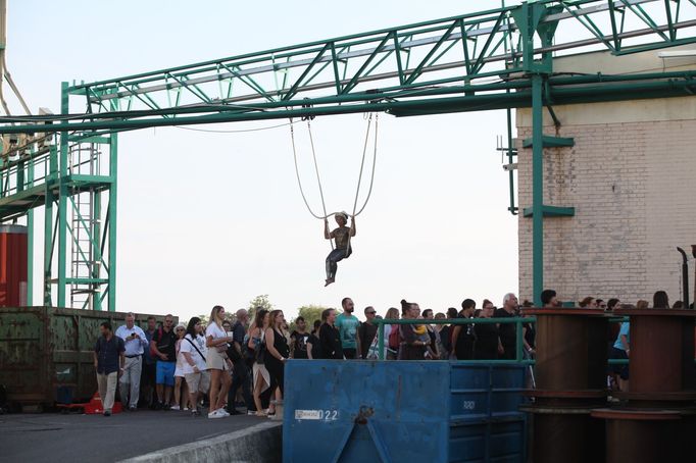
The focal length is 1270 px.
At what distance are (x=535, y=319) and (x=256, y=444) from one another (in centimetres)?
357

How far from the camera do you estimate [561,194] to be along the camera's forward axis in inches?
1080

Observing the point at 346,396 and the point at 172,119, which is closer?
the point at 346,396

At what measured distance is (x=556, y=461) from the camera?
13.4 meters

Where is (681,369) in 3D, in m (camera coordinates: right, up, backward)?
(3.37, -1.40, -12.84)

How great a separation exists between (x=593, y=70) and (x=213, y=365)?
11767 mm

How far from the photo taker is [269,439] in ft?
50.3

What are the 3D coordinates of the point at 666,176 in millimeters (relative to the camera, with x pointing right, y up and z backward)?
(6694, 1146, -26625)

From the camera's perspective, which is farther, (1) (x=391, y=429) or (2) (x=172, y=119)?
(2) (x=172, y=119)

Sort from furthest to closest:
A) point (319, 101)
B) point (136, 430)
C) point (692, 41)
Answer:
point (319, 101) > point (692, 41) > point (136, 430)

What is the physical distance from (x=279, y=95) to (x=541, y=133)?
21.5ft

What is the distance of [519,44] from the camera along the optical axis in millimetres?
25047

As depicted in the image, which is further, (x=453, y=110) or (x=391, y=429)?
(x=453, y=110)

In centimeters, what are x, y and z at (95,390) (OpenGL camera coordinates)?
(-478, -300, -2398)

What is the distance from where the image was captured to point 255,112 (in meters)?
26.4

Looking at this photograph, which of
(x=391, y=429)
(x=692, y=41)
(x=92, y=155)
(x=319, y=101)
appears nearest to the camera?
(x=391, y=429)

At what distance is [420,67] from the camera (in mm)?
25297

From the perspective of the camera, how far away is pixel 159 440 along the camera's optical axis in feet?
50.0

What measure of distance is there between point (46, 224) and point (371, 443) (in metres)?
28.8

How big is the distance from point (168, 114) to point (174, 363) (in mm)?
6612

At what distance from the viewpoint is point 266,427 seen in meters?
15.5

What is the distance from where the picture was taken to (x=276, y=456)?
15367 millimetres

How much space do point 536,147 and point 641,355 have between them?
11261 mm
